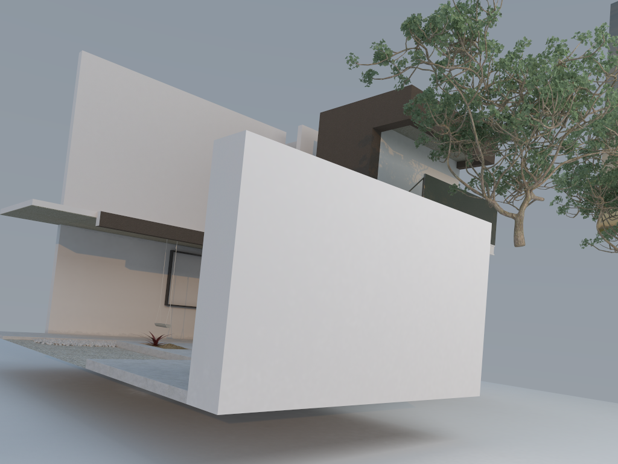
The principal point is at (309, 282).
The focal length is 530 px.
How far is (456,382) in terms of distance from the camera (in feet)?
22.2

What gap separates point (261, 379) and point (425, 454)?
108 inches

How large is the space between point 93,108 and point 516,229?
8721mm

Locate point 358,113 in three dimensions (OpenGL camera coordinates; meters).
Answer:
(1.12, 3.85, -12.15)

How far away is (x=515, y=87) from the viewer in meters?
8.35

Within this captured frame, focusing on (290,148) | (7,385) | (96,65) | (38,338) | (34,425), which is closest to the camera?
(290,148)

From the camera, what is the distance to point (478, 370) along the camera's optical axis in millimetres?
7139

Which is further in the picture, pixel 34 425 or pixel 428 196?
pixel 428 196

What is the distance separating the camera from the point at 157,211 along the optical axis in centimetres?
1213

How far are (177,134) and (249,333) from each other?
362 inches

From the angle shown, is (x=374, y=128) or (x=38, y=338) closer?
(x=38, y=338)

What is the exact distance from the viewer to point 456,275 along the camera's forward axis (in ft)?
22.1

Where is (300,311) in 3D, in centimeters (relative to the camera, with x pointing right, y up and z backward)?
(-8, -27, -491)

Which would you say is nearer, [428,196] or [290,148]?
[290,148]

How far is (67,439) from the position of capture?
5539mm

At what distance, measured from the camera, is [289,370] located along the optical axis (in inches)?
190

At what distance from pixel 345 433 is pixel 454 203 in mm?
6780

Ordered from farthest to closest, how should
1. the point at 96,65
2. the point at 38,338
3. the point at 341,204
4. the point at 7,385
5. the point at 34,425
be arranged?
the point at 96,65 > the point at 38,338 > the point at 7,385 > the point at 34,425 > the point at 341,204

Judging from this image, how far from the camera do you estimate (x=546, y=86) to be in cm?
778

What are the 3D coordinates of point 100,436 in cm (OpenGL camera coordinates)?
(-226, -167, -578)

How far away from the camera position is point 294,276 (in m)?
4.86

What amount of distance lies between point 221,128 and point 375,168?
4115 millimetres

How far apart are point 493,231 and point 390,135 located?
357 cm
